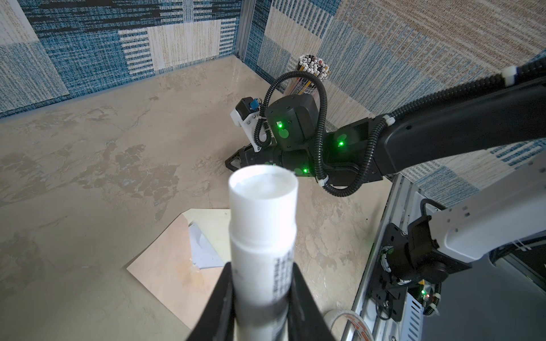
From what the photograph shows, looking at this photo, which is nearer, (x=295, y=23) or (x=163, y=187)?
(x=163, y=187)

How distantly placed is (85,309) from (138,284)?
6.3cm

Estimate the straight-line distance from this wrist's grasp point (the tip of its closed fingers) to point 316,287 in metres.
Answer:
0.331

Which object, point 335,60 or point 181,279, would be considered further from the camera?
point 335,60

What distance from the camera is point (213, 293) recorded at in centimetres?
6.7

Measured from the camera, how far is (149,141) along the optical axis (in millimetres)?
431

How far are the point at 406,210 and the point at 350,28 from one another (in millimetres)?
501

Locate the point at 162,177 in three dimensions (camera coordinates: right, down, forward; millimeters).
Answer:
(-205, 24, 394)

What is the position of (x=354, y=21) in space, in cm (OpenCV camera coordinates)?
(24.8, -36.0, 51.3)

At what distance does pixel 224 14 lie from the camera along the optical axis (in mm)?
641

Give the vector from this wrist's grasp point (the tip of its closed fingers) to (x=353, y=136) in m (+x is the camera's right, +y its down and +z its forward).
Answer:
(0.119, -0.085, 0.152)

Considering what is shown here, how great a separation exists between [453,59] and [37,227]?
85.1cm

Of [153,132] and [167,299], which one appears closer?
[167,299]

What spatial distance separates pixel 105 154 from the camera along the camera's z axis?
1.270 feet

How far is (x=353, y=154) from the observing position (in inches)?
9.56

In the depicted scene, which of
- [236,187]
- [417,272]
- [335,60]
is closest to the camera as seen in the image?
[236,187]

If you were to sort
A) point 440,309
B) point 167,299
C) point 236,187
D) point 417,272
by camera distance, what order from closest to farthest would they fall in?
point 236,187, point 167,299, point 417,272, point 440,309

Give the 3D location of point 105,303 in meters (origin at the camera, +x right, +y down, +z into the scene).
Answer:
(-0.220, 0.184, 0.270)

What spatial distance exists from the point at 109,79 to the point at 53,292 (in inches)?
17.97

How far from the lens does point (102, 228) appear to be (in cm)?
31.7

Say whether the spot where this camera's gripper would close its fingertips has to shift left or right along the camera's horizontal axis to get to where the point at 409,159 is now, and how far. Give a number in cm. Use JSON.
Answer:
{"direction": "right", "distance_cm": 17.5}

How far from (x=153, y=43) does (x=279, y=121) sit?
0.491m

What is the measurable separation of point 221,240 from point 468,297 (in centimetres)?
57.4

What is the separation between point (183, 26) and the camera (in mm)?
563

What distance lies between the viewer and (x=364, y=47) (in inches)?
20.65

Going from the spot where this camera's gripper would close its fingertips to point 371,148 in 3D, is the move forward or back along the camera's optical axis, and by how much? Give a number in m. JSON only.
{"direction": "forward", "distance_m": 0.130}

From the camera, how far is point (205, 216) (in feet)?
1.231
